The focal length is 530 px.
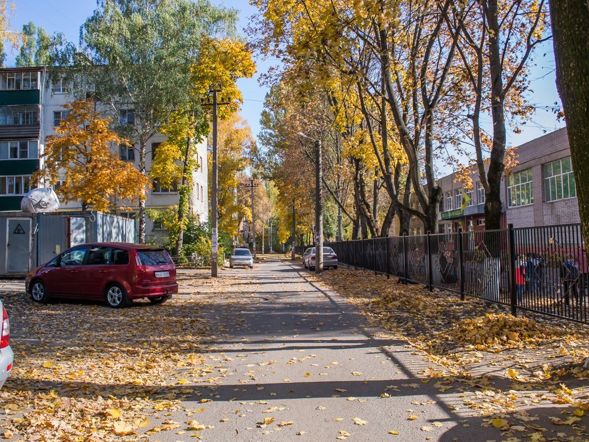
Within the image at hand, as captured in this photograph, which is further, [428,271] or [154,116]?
[154,116]

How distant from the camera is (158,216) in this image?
39.2 m

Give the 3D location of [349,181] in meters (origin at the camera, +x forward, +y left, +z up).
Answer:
(38.27, -3.99, 2.88)

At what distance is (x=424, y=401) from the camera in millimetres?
5446

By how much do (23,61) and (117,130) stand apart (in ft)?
81.6

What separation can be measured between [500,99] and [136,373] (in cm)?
1195

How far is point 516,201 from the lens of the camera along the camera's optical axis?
38297 millimetres

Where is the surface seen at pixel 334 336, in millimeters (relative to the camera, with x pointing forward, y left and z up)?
(9425, -715, -2068)

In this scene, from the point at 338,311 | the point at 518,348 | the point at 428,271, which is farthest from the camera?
the point at 428,271

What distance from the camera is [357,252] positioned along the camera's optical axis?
97.8 ft

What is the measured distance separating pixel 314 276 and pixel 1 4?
2151cm

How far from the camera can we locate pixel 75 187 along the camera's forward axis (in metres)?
21.7

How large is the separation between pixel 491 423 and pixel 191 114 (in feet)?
95.4

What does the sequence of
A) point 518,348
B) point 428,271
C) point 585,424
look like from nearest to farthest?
point 585,424, point 518,348, point 428,271

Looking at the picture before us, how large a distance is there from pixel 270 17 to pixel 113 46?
15.1m

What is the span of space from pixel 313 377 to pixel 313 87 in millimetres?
10407

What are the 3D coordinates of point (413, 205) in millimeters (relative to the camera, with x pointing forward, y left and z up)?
(64336, -14679, 1937)

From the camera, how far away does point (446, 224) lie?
5764 cm

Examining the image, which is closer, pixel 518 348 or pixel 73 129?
pixel 518 348

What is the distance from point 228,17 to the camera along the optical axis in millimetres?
31932

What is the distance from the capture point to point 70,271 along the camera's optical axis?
13700 millimetres

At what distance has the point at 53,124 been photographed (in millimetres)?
41901

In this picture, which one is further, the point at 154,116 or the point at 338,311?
the point at 154,116
